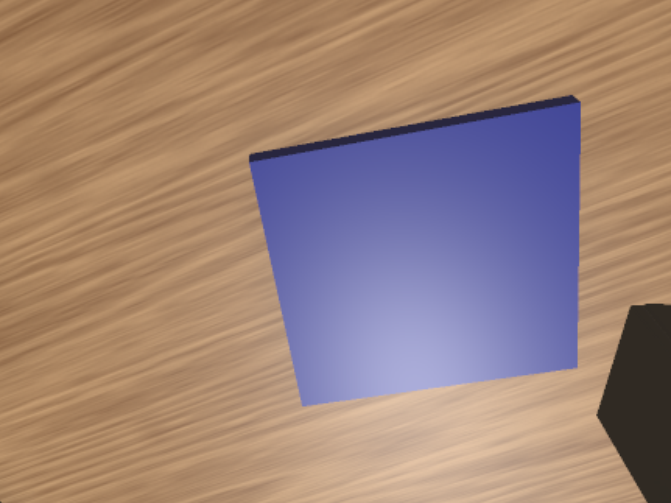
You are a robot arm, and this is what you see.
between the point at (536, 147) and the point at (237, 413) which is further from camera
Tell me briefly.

The point at (237, 413).

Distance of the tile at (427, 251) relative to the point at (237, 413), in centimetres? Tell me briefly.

7.1cm

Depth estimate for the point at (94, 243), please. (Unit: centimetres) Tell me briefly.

That's 17.4cm.

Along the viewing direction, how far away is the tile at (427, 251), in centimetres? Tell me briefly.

The camera is 17.7cm from the tile at (427, 251).

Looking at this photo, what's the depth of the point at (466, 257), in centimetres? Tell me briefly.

Maybe 17.9cm.

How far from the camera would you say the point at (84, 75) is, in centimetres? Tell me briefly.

About 15.5cm from the camera.

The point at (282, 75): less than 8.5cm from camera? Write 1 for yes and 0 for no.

0

